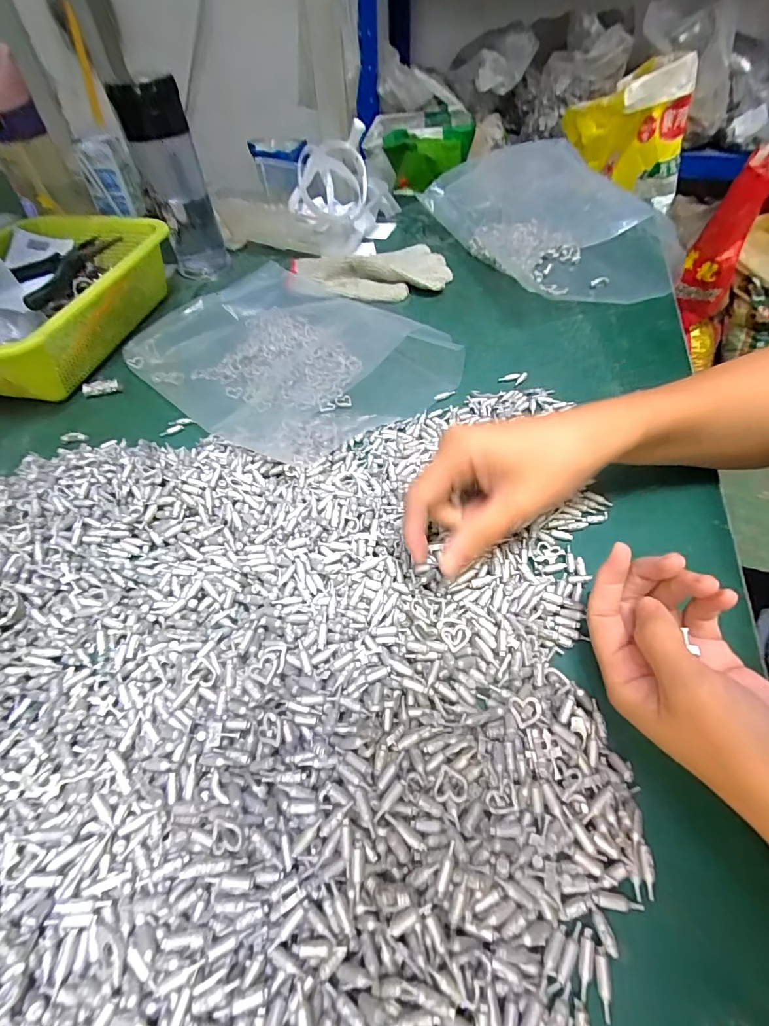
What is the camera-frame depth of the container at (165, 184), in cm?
51.2
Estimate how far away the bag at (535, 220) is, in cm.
50.1
